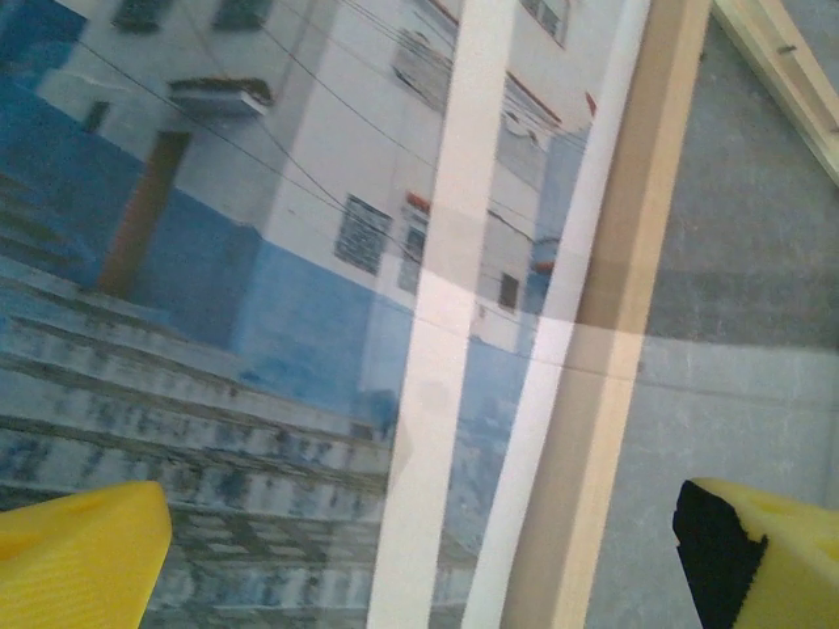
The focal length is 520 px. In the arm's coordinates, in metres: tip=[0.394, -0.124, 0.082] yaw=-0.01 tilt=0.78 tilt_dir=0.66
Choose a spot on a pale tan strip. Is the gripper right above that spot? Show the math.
Pale tan strip: at (631, 328)
Spot straight below the gripper: (280, 440)
Offset right in the image ~ 0.134 m
Offset up in the image ~ 0.028 m
Image right, in the arm's axes = (cos(yaw), sin(yaw)) = (cos(-0.01), sin(-0.01)) = (1.000, -0.010)
Image up, in the arm's axes = (-sin(yaw), cos(yaw)) = (0.010, 1.000)
Move = offset right * image right + offset up * image up = 0.134 * (1.000, -0.010) + 0.028 * (0.010, 1.000) = (0.134, 0.027) m
New position = tip + move = (0.394, -0.124) + (0.134, 0.027) = (0.528, -0.097) m
Distance to move = sqrt(0.134**2 + 0.027**2) = 0.137 m
Lined up (within 0.02 m)? 0.137 >= 0.02, so no
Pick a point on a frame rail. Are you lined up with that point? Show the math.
Frame rail: at (787, 66)
Spot straight below the gripper: (280, 440)
Offset right in the image ~ 0.307 m
Offset up in the image ~ 0.181 m
Image right, in the arm's axes = (cos(yaw), sin(yaw)) = (cos(-0.01), sin(-0.01)) = (1.000, -0.010)
Image up, in the arm's axes = (-sin(yaw), cos(yaw)) = (0.010, 1.000)
Move = offset right * image right + offset up * image up = 0.307 * (1.000, -0.010) + 0.181 * (0.010, 1.000) = (0.309, 0.178) m
New position = tip + move = (0.394, -0.124) + (0.309, 0.178) = (0.703, 0.054) m
Distance to move = sqrt(0.309**2 + 0.178**2) = 0.357 m
Lined up (within 0.02 m)? 0.357 >= 0.02, so no
